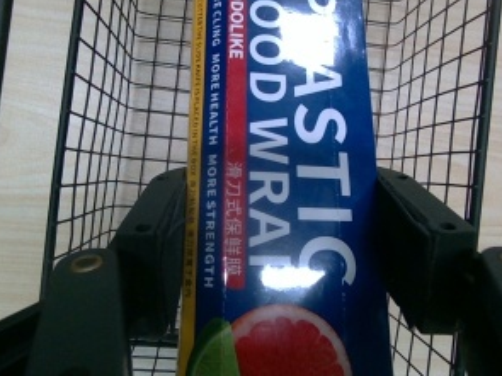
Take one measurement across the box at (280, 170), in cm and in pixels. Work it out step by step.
Real size ≈ 4.4 cm
Edges: (189, 170), (375, 170)
Size in pixels = 375 - 189 = 186 px
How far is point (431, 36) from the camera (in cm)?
21.3
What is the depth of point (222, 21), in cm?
9.1
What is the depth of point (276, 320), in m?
0.076
